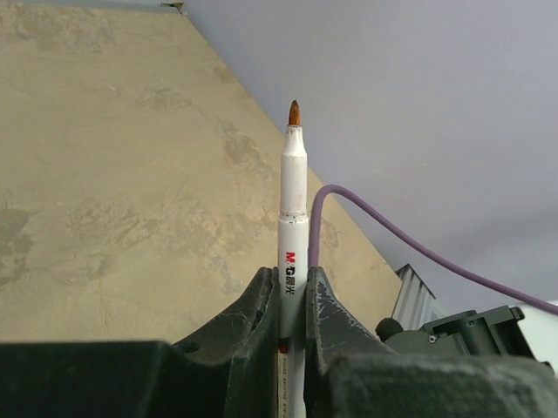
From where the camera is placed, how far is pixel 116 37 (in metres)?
0.598

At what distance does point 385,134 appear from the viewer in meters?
0.716

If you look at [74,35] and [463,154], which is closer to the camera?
[74,35]

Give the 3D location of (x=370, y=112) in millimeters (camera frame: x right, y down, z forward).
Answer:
(177, -186, 714)

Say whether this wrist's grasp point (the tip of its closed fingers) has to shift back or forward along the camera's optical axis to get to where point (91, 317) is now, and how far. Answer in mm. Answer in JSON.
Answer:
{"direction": "forward", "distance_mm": 216}

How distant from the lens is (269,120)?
0.764 m

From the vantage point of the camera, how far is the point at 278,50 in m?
0.748

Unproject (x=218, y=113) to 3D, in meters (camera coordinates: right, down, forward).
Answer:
(-0.103, -0.165, 0.663)

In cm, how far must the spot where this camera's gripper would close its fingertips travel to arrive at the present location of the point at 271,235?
43.8

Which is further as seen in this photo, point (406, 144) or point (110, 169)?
point (406, 144)

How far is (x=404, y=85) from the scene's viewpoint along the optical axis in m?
0.667

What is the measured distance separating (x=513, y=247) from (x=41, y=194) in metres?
0.752

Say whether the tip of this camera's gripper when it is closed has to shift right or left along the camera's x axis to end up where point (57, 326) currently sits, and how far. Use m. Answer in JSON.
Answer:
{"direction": "left", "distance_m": 0.200}

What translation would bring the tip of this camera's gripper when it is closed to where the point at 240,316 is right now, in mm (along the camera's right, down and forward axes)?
(-17, 1, -54)

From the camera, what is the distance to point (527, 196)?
0.639m

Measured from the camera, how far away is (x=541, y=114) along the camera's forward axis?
0.583 meters

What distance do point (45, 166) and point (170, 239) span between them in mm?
148

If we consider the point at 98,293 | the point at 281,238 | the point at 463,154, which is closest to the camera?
the point at 281,238

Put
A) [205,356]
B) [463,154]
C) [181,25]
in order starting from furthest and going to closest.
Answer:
[181,25] → [463,154] → [205,356]

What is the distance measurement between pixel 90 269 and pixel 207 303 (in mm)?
131

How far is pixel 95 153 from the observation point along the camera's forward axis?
463mm

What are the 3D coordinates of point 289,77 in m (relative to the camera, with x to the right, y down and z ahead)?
(0.022, -0.266, 0.761)

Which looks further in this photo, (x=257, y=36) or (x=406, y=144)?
(x=257, y=36)

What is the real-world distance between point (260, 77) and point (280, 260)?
28.68 inches

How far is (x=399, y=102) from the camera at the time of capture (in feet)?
2.234

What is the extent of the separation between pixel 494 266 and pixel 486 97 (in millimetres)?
334

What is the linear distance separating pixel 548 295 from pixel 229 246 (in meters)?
0.633
